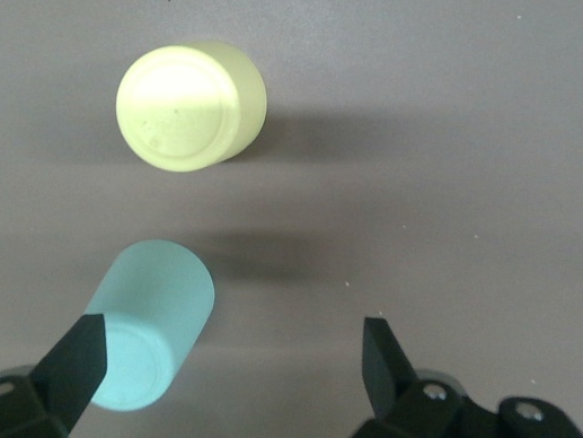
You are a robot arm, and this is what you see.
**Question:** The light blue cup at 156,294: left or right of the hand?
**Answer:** left

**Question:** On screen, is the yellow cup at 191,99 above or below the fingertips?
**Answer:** above

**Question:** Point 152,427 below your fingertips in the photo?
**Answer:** yes

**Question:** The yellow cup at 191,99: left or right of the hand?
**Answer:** left

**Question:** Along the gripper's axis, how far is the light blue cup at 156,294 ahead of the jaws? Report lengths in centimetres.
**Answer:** 7.6

